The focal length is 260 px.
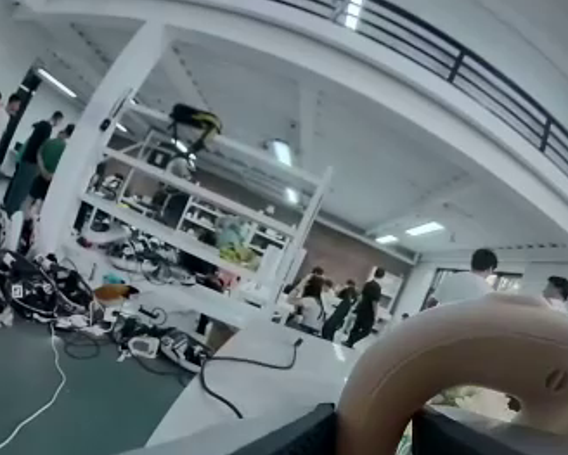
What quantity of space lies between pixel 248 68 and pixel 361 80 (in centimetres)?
149.4

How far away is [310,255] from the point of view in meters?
5.21

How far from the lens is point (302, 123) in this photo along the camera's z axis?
3149mm

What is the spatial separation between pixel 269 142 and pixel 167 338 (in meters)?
2.82

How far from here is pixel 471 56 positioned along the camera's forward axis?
211.0 centimetres

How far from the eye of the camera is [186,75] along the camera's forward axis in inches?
141.22

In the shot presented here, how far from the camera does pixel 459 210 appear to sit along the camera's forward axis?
3.27 meters

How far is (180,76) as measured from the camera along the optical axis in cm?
364.1

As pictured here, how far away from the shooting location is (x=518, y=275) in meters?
2.99

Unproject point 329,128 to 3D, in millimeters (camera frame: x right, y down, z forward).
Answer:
(526, -1254, 3278)

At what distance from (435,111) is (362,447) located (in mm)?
2441

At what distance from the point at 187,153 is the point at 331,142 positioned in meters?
2.07

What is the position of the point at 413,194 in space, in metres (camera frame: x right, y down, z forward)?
(1.899, -0.557, 3.665)

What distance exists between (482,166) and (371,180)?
7.078 ft

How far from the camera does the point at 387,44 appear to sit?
2.23 metres

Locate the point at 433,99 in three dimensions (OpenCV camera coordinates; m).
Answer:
(1.159, -1.132, 1.899)

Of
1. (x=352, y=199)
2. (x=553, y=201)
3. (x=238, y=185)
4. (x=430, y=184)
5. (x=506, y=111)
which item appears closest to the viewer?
(x=553, y=201)

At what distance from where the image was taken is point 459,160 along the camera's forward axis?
1967 millimetres

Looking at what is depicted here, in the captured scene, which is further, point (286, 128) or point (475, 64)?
point (286, 128)

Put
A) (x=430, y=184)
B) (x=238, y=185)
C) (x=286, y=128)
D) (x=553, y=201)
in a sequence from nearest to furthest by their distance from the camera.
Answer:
(x=553, y=201) → (x=430, y=184) → (x=286, y=128) → (x=238, y=185)

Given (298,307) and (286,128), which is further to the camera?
(286,128)

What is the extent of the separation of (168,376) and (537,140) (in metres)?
3.95

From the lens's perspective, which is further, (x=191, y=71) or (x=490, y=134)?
(x=191, y=71)
